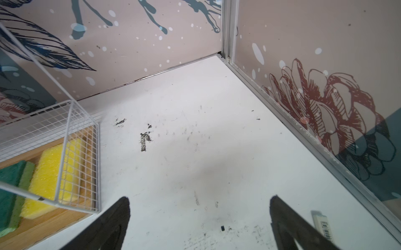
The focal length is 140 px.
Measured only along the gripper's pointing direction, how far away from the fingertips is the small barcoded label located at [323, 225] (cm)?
About 4.9 cm along the axis.
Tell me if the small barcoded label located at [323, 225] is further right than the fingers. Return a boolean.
True
